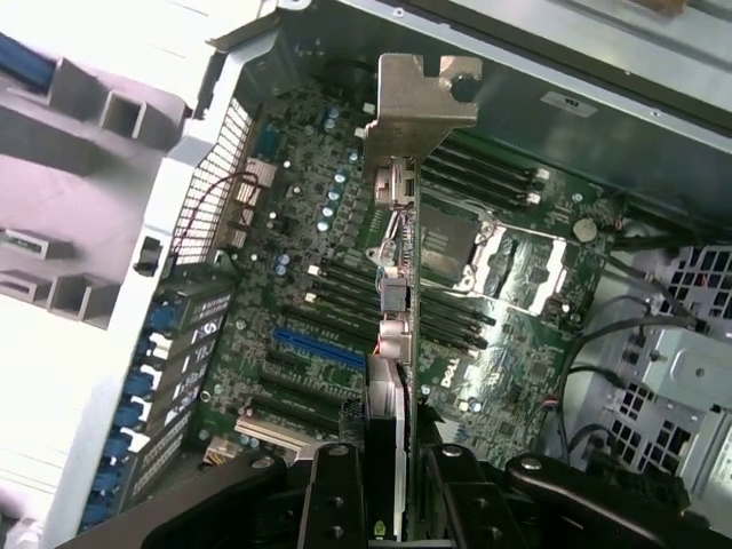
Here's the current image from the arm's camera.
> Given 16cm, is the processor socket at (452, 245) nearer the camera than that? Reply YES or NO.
NO
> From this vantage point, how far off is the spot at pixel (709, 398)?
30.3cm
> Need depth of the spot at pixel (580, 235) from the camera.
37.0cm
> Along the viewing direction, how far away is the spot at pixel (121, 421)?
25.5cm
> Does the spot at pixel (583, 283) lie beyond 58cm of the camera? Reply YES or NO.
NO
